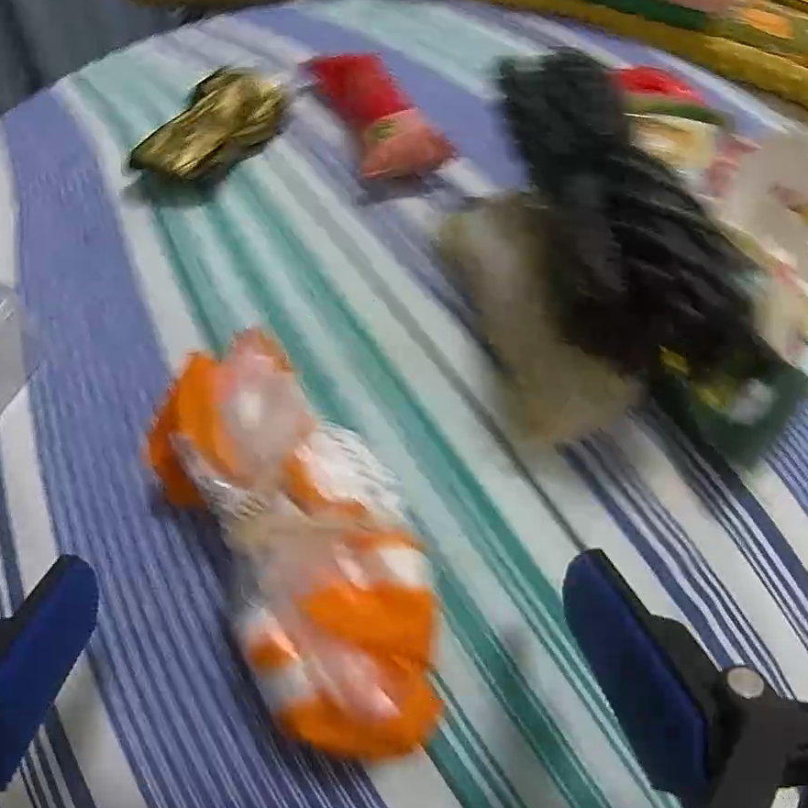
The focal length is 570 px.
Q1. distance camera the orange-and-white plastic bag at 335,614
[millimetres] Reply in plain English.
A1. The orange-and-white plastic bag at 335,614 is at a depth of 106 millimetres.

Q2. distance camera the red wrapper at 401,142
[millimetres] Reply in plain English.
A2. The red wrapper at 401,142 is at a depth of 208 millimetres.

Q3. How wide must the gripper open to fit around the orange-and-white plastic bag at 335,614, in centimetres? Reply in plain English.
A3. The span of the orange-and-white plastic bag at 335,614 from edge to edge is 4.0 centimetres.

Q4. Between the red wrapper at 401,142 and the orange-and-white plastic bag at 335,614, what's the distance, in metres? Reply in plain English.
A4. The orange-and-white plastic bag at 335,614 lies at a distance from the red wrapper at 401,142 of about 0.182 metres.

